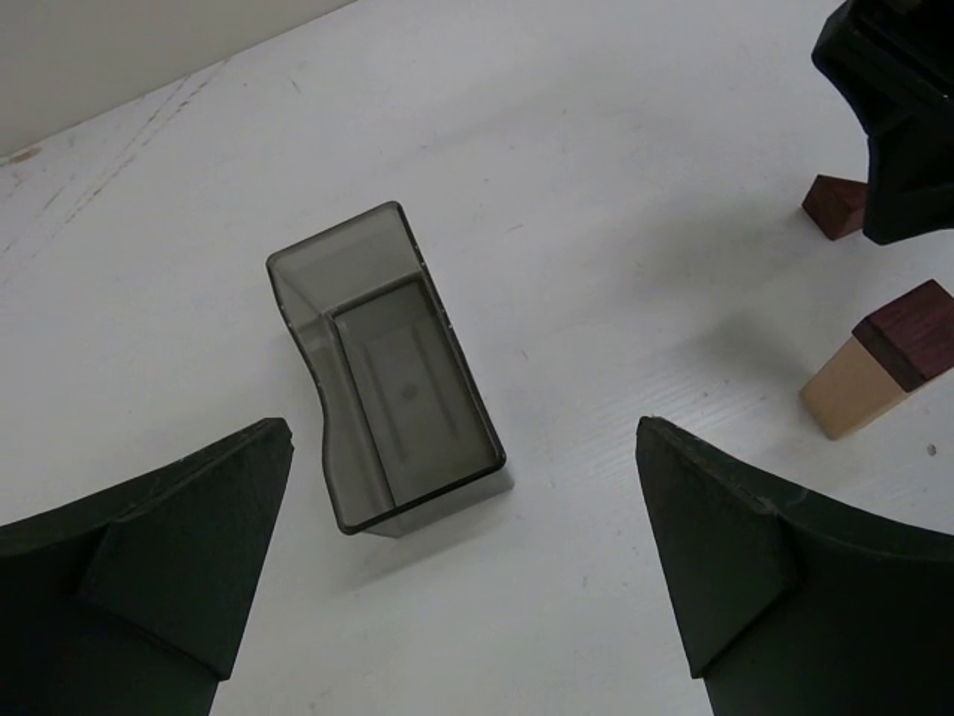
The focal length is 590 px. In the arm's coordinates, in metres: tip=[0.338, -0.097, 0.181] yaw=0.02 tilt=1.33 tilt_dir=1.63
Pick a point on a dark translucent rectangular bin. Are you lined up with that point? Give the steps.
Dark translucent rectangular bin: pixel (395, 388)
Where the gripper would land if lowered straight down: (530, 534)
Error right in the picture ≈ -0.075 m
Error up in the picture ≈ 0.086 m
Picture right, in the arm's axes = (cos(yaw), sin(yaw)) = (cos(0.02), sin(0.02)) = (1.000, 0.020)
Picture up, in the arm's axes = (-sin(yaw), cos(yaw)) = (-0.020, 1.000)
Move = error right × picture right + error up × picture up = -0.075 × (1.000, 0.020) + 0.086 × (-0.020, 1.000) = (-0.077, 0.084) m
New position = tip + move = (0.338, -0.097) + (-0.077, 0.084) = (0.261, -0.013) m
Length of the move = √((-0.077)² + 0.084²) = 0.114 m
Lined up (within 0.02 m)? 0.114 ≥ 0.02, so no
